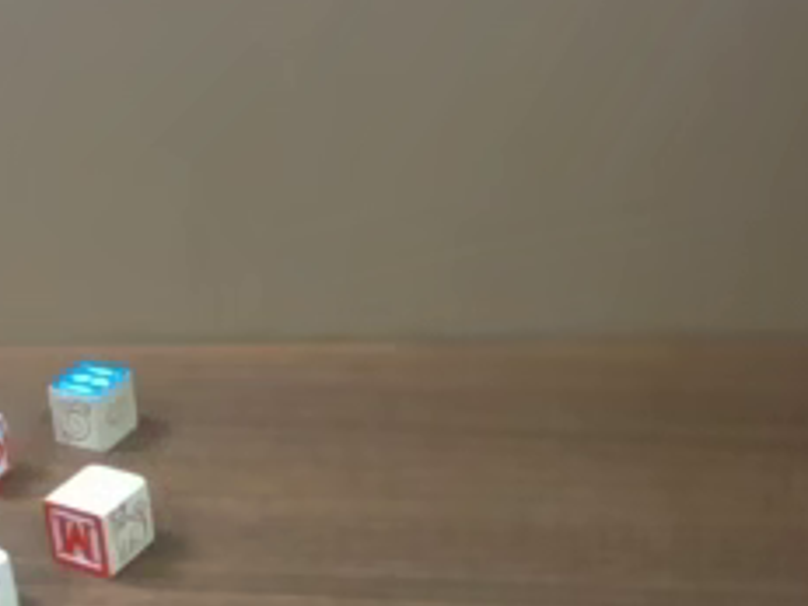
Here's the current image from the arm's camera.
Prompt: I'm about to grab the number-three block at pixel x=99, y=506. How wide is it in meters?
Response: 0.041 metres

